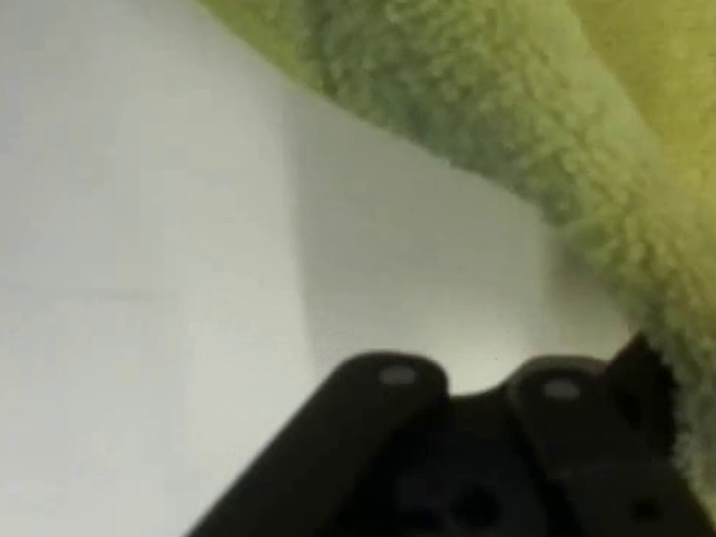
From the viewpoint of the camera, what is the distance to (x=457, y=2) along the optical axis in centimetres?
15.2

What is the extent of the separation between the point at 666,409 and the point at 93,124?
0.442ft

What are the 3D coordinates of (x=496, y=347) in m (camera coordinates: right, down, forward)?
(0.031, 0.017, 0.242)

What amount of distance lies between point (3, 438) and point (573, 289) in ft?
0.428

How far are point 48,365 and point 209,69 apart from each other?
80 mm

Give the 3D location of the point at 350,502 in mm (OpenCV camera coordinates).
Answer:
(0, 22, 107)

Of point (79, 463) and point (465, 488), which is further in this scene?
point (79, 463)

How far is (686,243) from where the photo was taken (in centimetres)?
14.5

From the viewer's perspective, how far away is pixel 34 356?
246 millimetres

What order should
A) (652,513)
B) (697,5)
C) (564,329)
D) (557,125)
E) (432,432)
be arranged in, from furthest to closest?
(564,329)
(697,5)
(557,125)
(432,432)
(652,513)

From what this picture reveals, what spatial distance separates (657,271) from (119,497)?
0.536 ft

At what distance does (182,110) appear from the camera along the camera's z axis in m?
0.213

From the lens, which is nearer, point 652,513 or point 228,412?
point 652,513

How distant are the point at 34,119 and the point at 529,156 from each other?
0.108m

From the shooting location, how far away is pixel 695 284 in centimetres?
14.3

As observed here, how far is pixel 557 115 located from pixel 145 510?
6.41 inches

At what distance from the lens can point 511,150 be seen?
0.151 meters

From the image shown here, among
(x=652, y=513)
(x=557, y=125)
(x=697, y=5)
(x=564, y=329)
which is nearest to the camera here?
(x=652, y=513)

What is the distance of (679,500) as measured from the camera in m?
0.097

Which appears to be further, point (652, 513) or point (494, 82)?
point (494, 82)

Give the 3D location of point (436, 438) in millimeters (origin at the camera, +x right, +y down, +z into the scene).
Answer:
(9, 18, 118)

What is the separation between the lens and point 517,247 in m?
0.228

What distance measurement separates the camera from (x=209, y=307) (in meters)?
0.237
